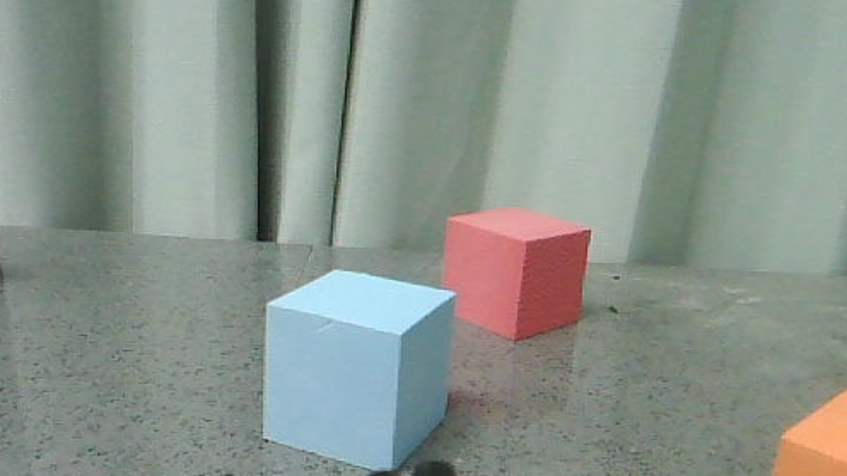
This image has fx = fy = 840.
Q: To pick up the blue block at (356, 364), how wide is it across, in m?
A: 0.080 meters
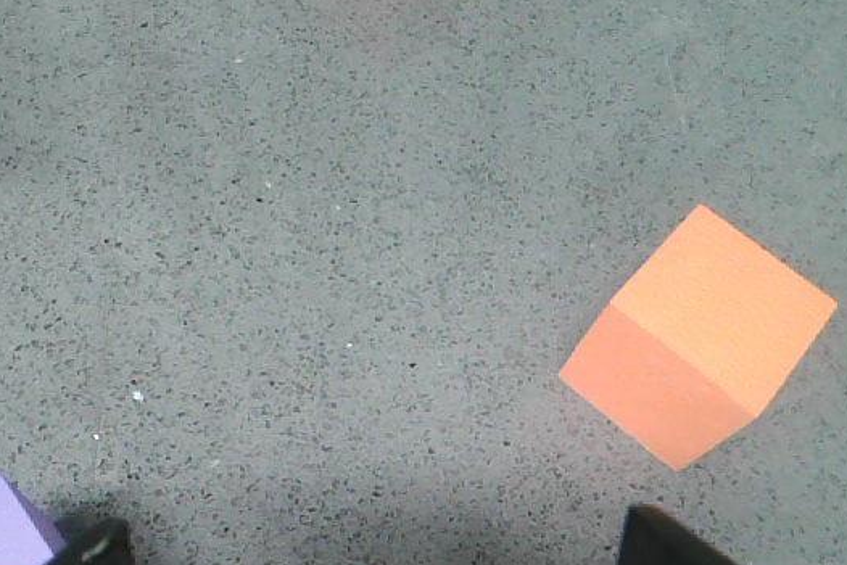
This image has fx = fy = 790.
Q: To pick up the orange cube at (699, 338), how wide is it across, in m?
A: 0.059 meters
